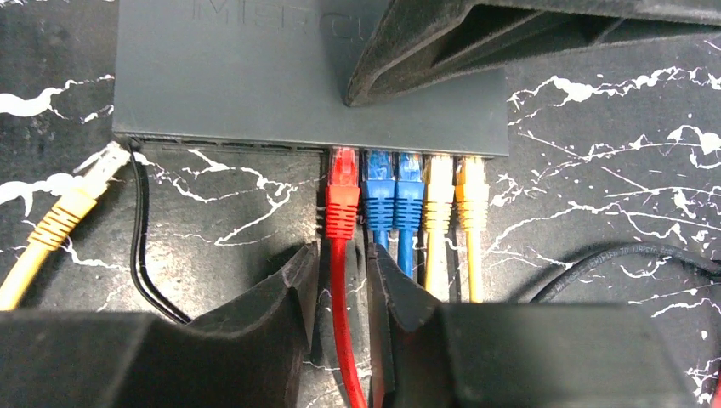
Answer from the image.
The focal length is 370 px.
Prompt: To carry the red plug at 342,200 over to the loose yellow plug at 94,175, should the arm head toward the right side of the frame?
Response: no

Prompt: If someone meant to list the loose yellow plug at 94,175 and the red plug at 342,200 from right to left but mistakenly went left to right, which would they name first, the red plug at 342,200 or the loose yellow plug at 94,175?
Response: the loose yellow plug

